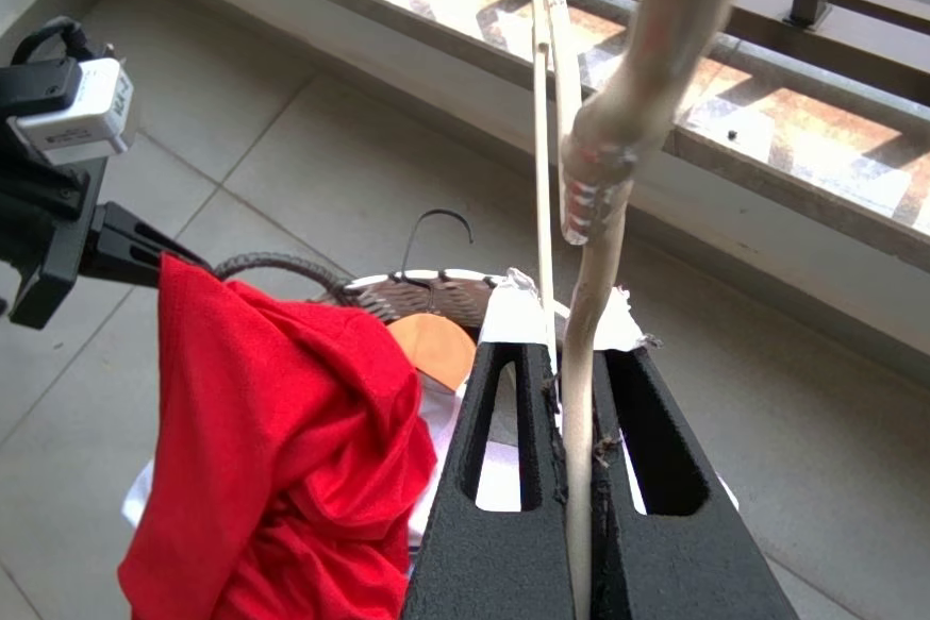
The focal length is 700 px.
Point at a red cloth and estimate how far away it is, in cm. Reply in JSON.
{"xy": [264, 567], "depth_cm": 42.2}
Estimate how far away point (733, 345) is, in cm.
81.0
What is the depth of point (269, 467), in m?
0.40
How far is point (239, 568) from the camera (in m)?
0.41
